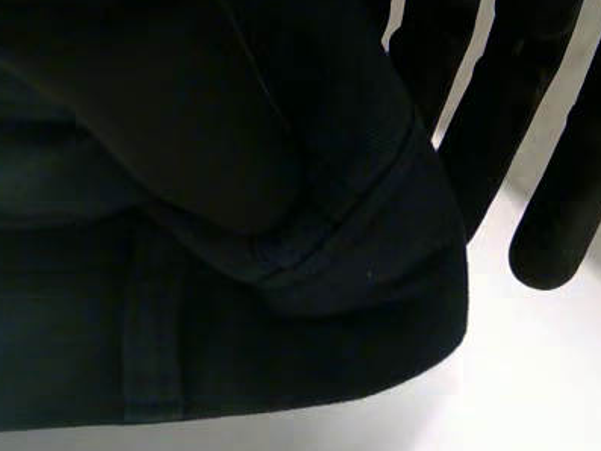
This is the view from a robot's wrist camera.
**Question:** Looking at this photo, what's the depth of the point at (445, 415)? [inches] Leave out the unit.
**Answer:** 11.2

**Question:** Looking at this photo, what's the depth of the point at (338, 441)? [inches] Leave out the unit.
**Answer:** 9.5

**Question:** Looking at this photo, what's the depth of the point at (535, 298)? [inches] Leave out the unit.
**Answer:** 17.8

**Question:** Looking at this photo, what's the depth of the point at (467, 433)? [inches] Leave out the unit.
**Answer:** 11.1

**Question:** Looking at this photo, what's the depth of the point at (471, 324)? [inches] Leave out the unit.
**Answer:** 14.5

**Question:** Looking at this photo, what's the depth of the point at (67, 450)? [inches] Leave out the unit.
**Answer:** 7.4

